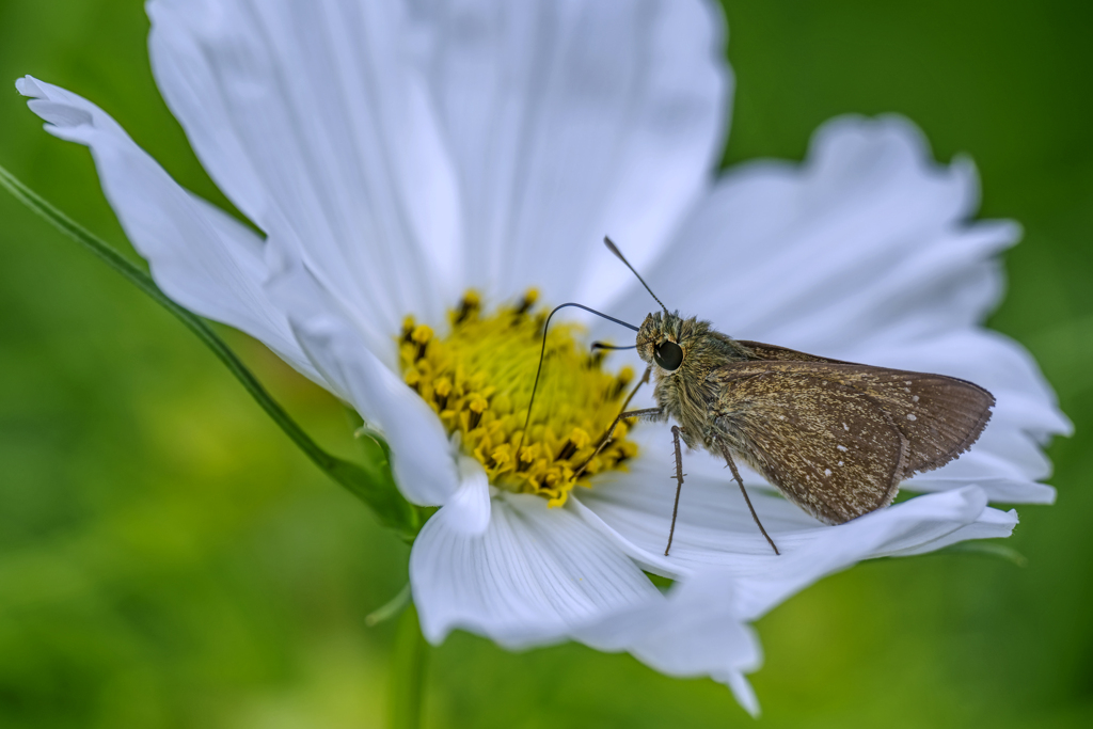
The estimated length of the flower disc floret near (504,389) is 1.4 cm.
